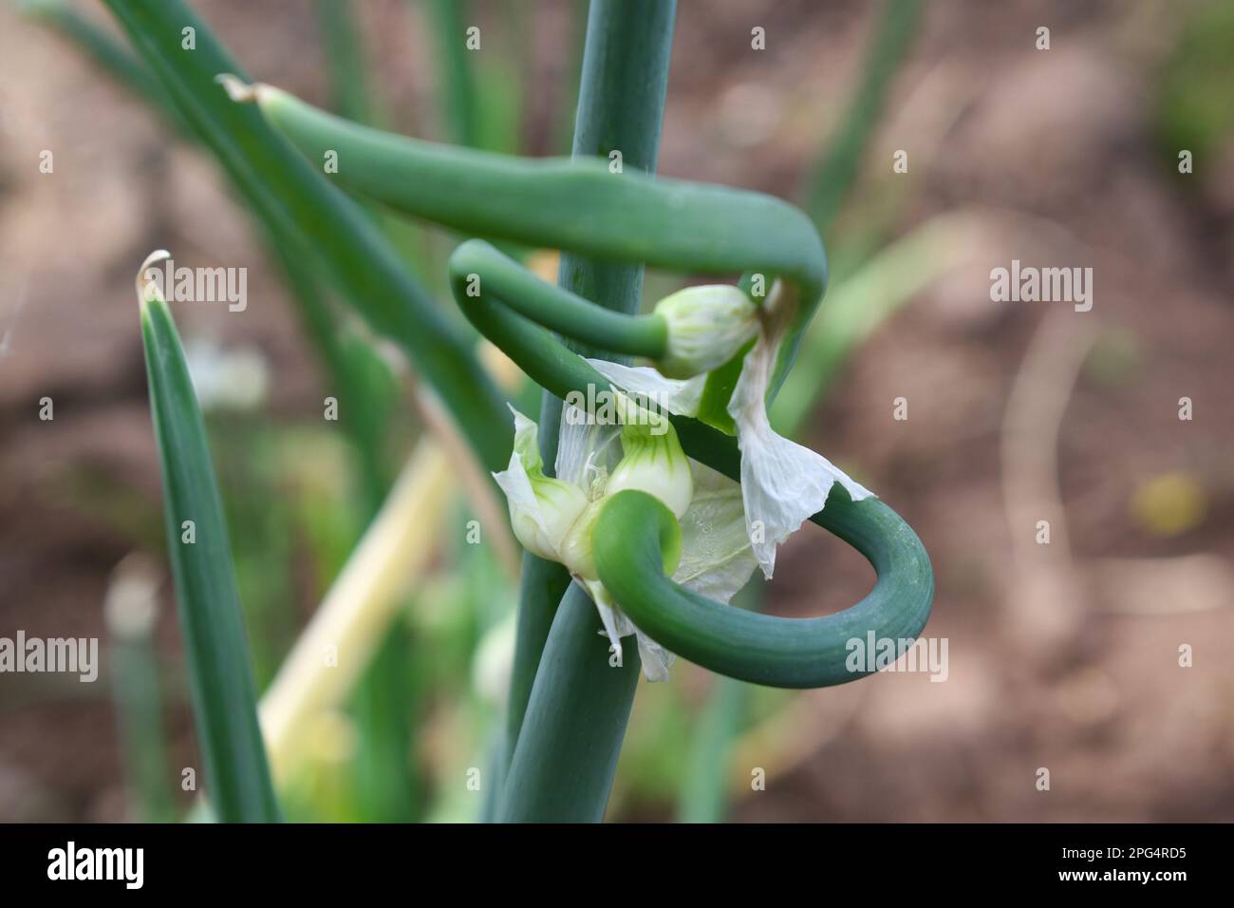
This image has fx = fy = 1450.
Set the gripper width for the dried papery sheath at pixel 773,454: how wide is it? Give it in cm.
1.8 cm
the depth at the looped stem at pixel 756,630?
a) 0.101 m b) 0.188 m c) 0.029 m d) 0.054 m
b
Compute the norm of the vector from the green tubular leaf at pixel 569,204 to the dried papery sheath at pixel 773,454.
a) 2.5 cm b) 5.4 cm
b
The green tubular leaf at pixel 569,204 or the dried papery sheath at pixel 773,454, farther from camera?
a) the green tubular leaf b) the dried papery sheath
b
